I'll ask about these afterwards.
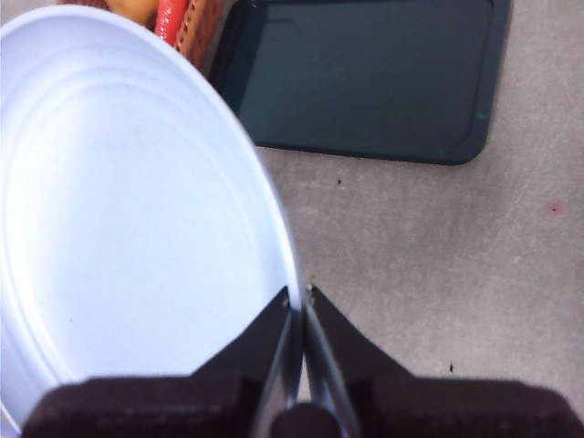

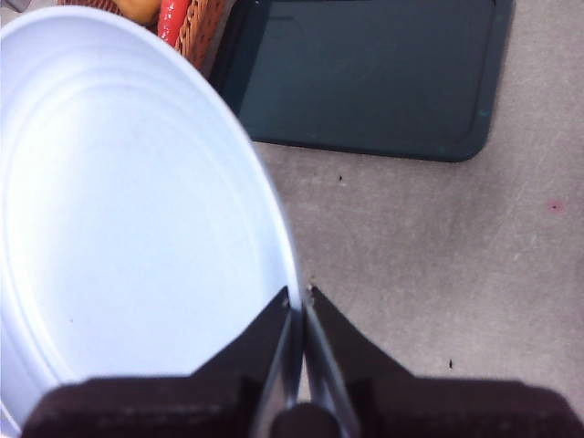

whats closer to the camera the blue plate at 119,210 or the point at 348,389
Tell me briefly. The closer one is the point at 348,389.
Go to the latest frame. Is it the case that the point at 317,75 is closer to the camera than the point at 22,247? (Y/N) N
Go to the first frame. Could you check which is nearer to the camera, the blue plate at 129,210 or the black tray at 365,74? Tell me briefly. That's the blue plate.
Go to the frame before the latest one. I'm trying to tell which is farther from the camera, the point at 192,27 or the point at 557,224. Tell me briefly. That would be the point at 192,27.
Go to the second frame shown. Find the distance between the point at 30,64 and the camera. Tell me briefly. Approximately 6.3 in.
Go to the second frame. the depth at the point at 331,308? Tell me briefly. The point at 331,308 sits about 4.4 in away.
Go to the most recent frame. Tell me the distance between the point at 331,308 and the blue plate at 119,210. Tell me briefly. About 4.2 in.
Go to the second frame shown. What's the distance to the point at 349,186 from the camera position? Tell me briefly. 13.8 in, roughly.
